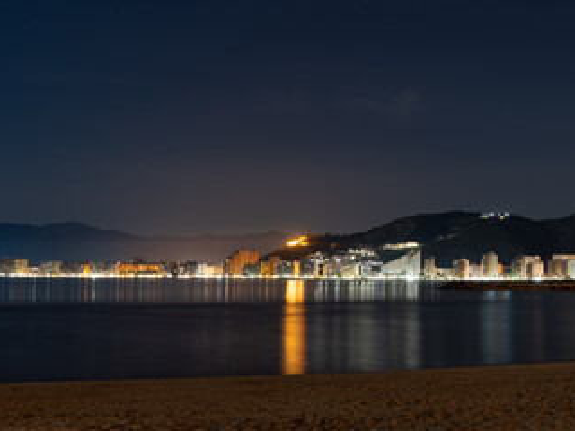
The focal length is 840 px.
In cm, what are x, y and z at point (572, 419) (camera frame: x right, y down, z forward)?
(278, 200, 792)

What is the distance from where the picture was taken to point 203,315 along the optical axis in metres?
51.3

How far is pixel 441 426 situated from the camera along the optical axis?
795 cm

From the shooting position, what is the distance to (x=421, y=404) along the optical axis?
31.7 feet

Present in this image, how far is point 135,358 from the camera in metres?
24.4

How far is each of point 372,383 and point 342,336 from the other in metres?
19.1

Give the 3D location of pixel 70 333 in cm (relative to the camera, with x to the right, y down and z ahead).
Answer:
(-879, 484, 3592)

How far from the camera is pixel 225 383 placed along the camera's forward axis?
45.0 feet

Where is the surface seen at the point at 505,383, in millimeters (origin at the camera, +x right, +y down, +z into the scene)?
(3122, 2415, 11739)

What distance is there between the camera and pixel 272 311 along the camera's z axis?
181 ft

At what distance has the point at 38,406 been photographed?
36.1 ft

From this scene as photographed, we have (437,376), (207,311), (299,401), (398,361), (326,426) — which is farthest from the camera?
(207,311)

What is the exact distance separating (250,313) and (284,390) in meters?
40.9

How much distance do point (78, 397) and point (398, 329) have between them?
25.8 meters

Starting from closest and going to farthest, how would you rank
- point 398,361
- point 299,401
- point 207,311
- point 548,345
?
point 299,401
point 398,361
point 548,345
point 207,311

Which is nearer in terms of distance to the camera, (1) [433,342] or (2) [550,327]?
(1) [433,342]

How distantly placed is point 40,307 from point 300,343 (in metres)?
39.9

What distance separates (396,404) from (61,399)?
4.78 metres

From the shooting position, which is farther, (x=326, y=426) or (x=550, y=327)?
(x=550, y=327)

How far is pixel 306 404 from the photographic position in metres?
10.1

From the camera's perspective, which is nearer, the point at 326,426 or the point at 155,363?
the point at 326,426

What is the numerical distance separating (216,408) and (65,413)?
1.70 metres

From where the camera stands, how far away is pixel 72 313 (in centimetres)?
5490
